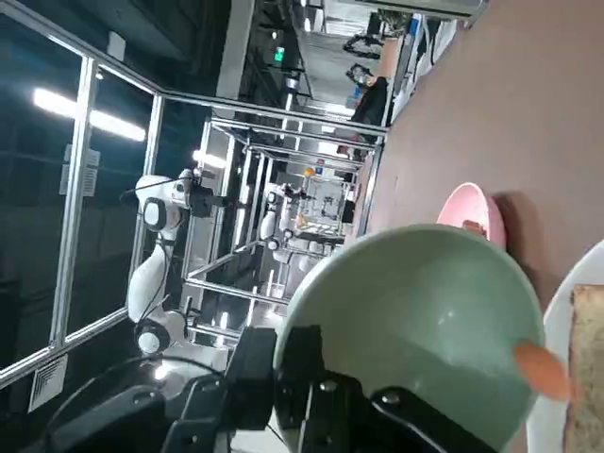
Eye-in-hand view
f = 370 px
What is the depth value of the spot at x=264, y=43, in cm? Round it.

533 cm

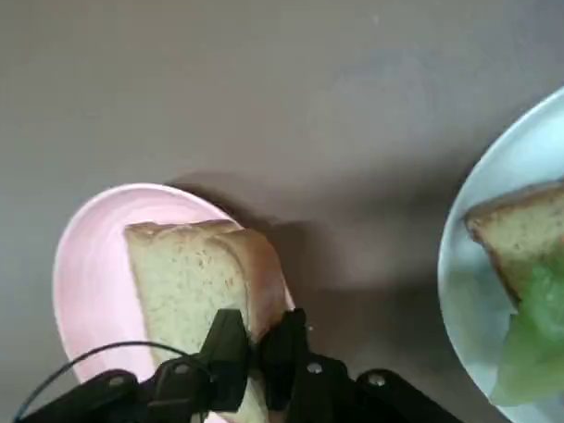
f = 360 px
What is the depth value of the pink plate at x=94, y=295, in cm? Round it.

28 cm

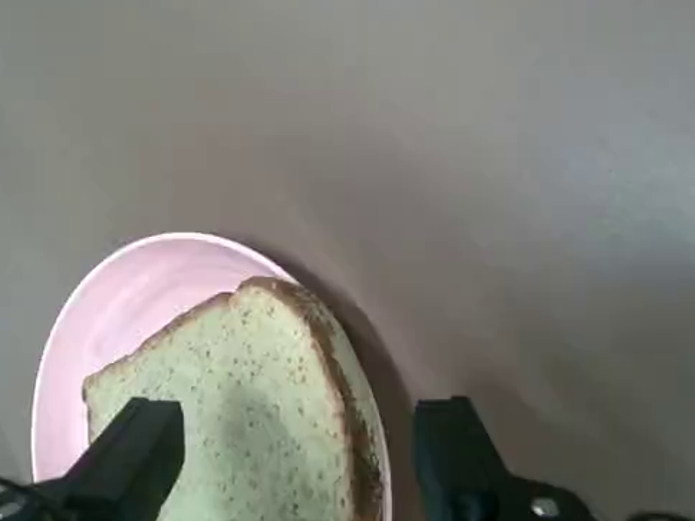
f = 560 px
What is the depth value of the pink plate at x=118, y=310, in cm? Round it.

27 cm

